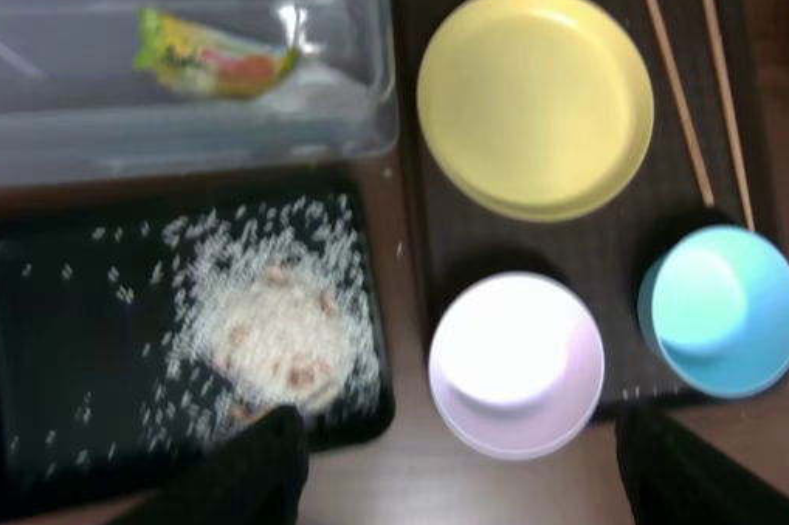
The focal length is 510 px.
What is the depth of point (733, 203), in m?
0.416
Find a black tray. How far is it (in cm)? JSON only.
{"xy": [62, 333], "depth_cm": 33.9}
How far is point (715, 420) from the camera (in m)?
0.399
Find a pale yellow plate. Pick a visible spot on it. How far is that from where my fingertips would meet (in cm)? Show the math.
Where the fingertips would meet: pixel (453, 428), depth ≈ 9.5 cm
Pale yellow plate: pixel (535, 96), depth ≈ 40.0 cm
Ahead = object depth − fingertip depth = 40.0 − 9.5 = 30.5 cm
Right of the fingertips ≈ 6.2 cm
Down from the fingertips ≈ -15.6 cm
Total distance = √(ahead² + right² + down²) = √(30.5² + 6.2² + (-15.6)²) = 34.8 cm
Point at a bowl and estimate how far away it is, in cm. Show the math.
Position in the image: (721, 312)
Opposite edges: (670, 365), (783, 259)
Size in pixels = √((783 − 670)² + (365 − 259)²) = 155 px
True size ≈ 11.4 cm
Distance from the camera = focal length × true size ÷ size in pixels = 510 × 11.4 ÷ 155 = 37.5 cm
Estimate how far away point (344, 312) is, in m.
0.366
